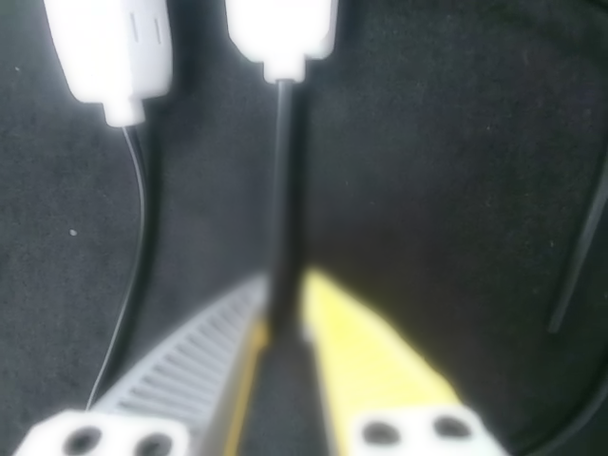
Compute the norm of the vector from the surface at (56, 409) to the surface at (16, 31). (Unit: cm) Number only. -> 13.7
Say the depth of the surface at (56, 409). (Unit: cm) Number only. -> 16.0
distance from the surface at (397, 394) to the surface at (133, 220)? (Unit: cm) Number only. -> 10.6
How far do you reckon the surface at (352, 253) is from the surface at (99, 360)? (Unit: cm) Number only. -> 9.9
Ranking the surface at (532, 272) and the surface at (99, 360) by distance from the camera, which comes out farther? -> surface at (99, 360)
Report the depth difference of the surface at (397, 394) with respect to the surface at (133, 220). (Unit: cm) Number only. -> -6.5
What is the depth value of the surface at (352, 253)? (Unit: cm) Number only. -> 13.7
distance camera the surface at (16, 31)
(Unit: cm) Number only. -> 15.0
